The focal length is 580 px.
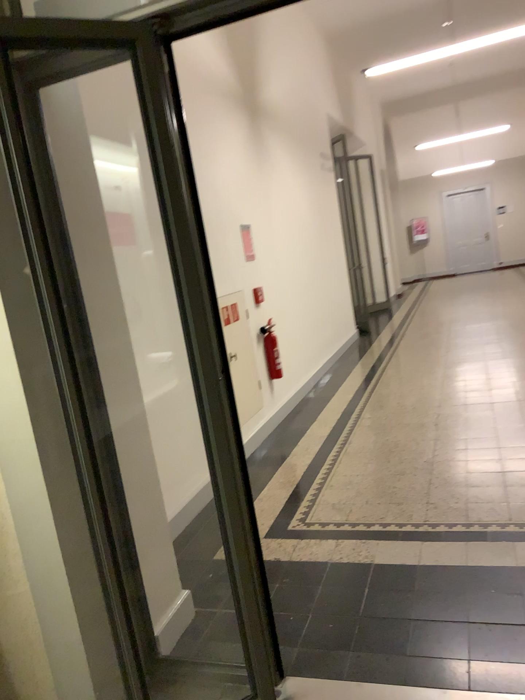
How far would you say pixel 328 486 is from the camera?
355 centimetres

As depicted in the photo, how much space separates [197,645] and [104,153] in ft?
5.38

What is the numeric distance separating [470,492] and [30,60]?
9.37 feet

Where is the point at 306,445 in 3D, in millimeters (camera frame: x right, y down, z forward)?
(335, 770, 4332)

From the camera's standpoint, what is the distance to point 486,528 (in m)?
2.77

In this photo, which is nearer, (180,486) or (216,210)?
(180,486)

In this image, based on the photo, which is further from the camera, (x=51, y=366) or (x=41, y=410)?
(x=41, y=410)

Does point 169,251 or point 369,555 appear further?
point 369,555

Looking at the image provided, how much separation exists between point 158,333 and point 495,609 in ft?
5.36

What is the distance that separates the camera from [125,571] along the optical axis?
61.1 inches

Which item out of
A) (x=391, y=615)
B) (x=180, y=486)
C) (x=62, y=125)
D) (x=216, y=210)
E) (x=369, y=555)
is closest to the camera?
(x=62, y=125)

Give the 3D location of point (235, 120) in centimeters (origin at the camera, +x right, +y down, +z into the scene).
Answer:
(-22, -187, 490)

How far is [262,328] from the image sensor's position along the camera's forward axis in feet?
16.1

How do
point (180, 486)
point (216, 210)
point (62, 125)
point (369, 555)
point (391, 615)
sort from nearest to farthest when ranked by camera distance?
1. point (62, 125)
2. point (391, 615)
3. point (369, 555)
4. point (180, 486)
5. point (216, 210)

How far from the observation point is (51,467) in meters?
1.82

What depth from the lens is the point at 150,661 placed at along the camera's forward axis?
1.73 metres

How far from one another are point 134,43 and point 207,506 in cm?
131

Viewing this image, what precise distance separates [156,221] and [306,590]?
67.5 inches

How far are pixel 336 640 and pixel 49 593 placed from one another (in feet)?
3.40

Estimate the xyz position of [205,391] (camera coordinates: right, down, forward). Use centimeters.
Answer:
(-17, 14, 171)

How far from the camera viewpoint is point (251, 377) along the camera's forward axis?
4.71 meters

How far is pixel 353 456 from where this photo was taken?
396 cm

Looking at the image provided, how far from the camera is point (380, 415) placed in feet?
15.5
